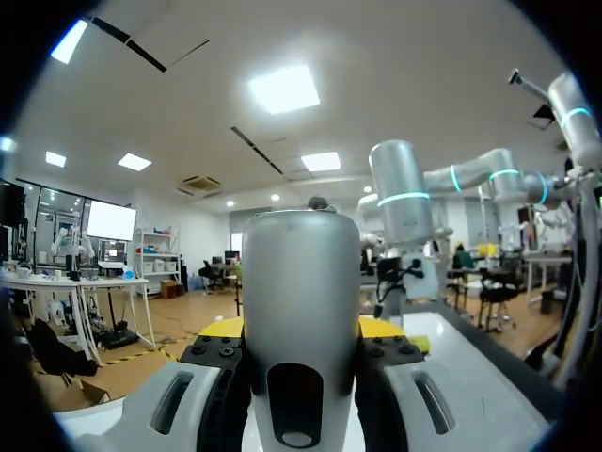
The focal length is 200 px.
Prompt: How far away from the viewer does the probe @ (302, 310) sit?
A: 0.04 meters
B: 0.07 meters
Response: B

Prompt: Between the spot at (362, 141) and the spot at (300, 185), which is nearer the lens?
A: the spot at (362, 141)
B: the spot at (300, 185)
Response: A

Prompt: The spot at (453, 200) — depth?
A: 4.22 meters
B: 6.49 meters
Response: A

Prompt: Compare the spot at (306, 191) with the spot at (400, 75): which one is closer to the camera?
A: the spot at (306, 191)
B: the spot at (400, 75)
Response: B

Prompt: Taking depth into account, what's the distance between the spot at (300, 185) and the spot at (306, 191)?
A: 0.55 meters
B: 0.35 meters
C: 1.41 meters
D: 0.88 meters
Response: B

